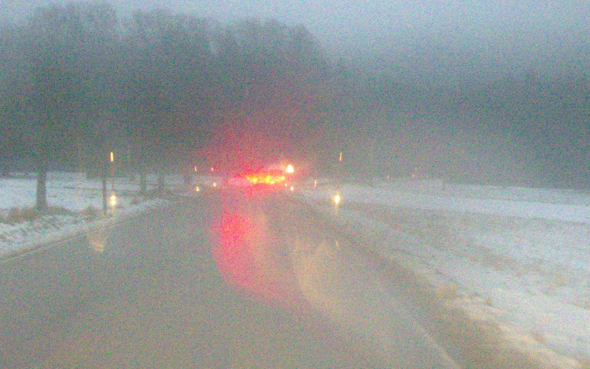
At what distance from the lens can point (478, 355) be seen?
38.4 feet

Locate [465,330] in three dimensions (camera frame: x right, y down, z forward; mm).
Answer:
(1674, 1415, 13257)

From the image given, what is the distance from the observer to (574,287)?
2243 centimetres

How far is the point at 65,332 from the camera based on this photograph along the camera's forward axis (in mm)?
13059

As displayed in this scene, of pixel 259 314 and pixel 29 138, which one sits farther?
pixel 29 138

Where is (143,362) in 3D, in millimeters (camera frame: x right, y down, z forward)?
(-1237, 1444, 11064)

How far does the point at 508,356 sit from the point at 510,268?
45.5ft

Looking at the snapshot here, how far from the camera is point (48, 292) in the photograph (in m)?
17.0

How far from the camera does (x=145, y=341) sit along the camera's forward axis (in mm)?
12454

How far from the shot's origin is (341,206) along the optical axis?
48.4 meters

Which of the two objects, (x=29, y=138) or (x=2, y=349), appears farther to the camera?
(x=29, y=138)

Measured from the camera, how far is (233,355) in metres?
11.2

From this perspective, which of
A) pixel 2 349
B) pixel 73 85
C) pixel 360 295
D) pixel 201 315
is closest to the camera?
pixel 2 349

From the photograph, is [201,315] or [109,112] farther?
[109,112]

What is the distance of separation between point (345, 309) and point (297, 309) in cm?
62

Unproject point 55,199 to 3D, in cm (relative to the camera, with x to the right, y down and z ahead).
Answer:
(-973, 61, 5490)

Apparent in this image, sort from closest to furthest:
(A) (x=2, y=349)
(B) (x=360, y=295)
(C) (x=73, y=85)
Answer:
(A) (x=2, y=349)
(B) (x=360, y=295)
(C) (x=73, y=85)

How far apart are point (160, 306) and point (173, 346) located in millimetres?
3483

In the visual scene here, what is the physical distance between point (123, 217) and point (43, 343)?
36515 millimetres

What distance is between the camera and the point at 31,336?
42.4ft

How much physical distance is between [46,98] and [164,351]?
4154 centimetres

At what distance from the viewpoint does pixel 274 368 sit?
425 inches

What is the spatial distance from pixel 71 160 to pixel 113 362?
4243 centimetres
